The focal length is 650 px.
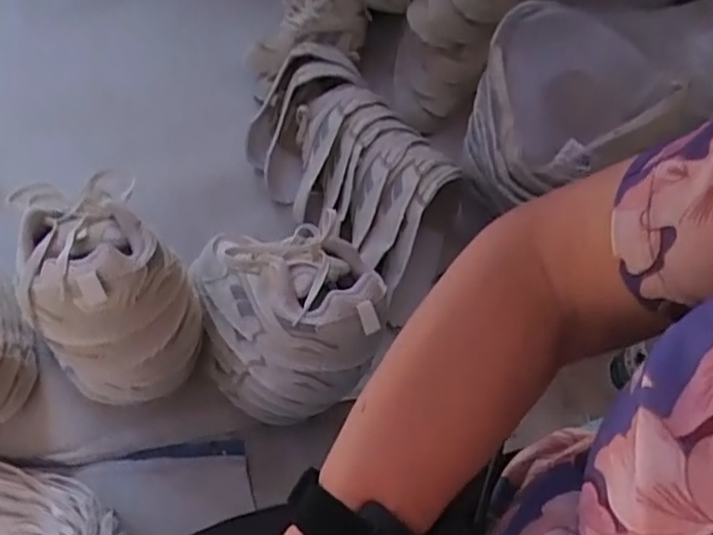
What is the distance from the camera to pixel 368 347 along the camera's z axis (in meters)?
0.61

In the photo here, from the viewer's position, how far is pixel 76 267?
0.52m

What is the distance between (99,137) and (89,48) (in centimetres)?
14.7

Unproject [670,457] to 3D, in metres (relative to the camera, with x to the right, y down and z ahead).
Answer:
(0.100, 0.061, 0.209)

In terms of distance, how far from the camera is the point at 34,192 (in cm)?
59.1

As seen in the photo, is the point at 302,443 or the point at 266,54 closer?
the point at 302,443

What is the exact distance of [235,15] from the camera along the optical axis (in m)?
0.99

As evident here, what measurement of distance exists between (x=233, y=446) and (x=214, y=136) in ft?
1.70

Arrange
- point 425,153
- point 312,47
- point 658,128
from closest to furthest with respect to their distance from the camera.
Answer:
point 658,128
point 425,153
point 312,47

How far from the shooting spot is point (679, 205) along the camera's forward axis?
9.46 inches

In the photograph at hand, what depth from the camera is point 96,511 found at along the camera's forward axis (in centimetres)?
68.1

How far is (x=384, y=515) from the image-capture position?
0.28 metres

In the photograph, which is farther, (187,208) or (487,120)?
(187,208)

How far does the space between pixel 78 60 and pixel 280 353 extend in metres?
0.75

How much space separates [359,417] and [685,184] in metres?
0.17

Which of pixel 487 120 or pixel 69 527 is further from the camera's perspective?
pixel 487 120

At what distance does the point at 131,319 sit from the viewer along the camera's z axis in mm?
565

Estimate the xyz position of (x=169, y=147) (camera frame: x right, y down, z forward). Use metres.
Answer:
(-0.313, -0.200, 1.094)

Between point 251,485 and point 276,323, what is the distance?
0.24 metres

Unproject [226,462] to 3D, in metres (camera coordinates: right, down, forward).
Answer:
(-0.151, 0.226, 0.758)

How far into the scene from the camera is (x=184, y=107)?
3.559 feet

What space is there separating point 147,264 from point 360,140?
41.1 cm

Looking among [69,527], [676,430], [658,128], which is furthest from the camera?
[658,128]
